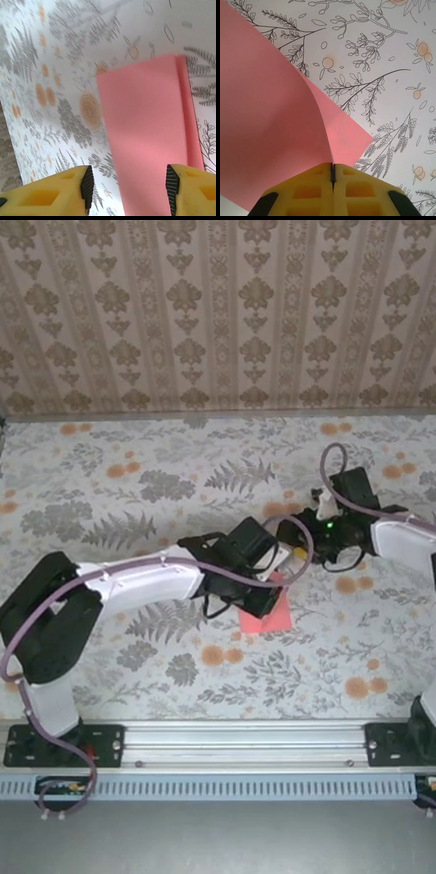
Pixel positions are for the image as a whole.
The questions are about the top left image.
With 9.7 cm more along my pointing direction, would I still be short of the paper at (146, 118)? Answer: No.
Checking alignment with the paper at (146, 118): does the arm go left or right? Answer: Right.
